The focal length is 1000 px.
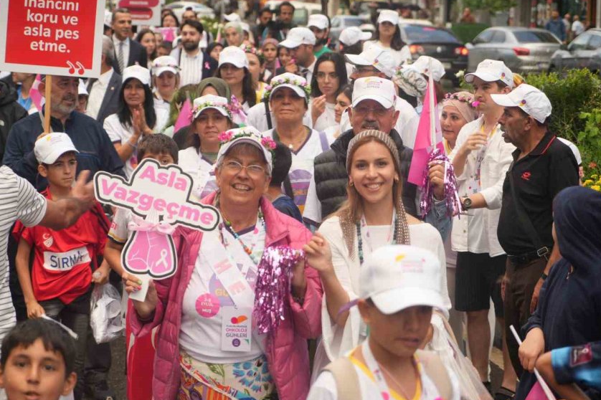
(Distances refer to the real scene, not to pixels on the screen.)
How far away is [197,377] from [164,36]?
1392 cm

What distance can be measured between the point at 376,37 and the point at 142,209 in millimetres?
9185

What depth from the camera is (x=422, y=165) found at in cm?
559

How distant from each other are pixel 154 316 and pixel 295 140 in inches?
105

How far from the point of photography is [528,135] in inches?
240

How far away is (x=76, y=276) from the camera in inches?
235

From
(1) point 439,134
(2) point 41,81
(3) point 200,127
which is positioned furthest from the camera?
(2) point 41,81

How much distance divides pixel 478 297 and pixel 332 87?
2622 mm

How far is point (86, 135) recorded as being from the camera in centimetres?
674

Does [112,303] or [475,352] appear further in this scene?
[475,352]

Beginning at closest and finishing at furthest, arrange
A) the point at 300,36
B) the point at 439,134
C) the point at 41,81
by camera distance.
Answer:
the point at 439,134 → the point at 41,81 → the point at 300,36

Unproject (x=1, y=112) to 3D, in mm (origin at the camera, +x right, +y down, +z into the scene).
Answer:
(-2323, -678, 7719)

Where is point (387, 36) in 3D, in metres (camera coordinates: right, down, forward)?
(1.00, -1.88, 11.43)

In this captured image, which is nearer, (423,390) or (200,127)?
(423,390)

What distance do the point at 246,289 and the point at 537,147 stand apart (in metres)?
2.57

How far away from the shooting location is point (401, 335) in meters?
3.14

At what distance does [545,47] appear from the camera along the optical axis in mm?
28217

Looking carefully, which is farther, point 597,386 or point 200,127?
point 200,127

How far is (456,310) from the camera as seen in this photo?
7.03 meters

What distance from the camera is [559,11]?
144 ft

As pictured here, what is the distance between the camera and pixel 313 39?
437 inches

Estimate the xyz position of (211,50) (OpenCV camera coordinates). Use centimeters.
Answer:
(-129, -217, 1444)

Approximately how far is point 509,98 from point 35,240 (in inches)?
117
